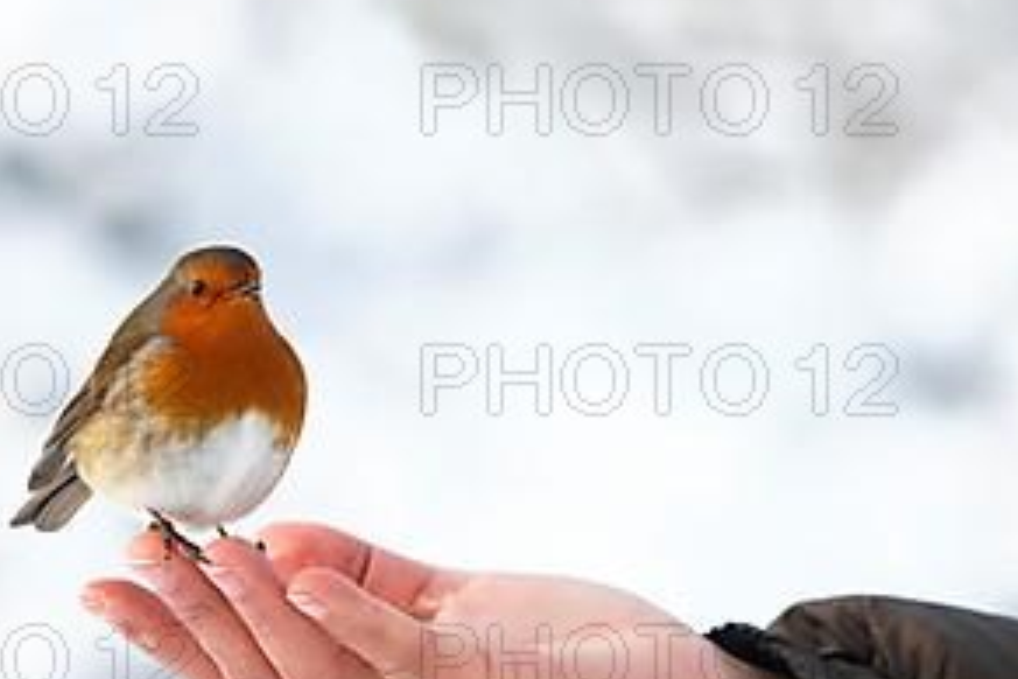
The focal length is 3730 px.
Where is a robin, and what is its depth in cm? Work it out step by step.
Location: (180, 407)
Endpoints: (61, 526), (257, 264)
Apparent span = √((257 − 61)² + (526 − 264)²) = 327 px
Physical span ≈ 9.3 cm
Depth = focal length × physical span ÷ apparent span = 3730 × 9.3 ÷ 327 = 106.1 cm
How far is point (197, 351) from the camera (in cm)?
105.2
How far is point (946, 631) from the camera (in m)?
1.042
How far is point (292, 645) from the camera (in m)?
0.973
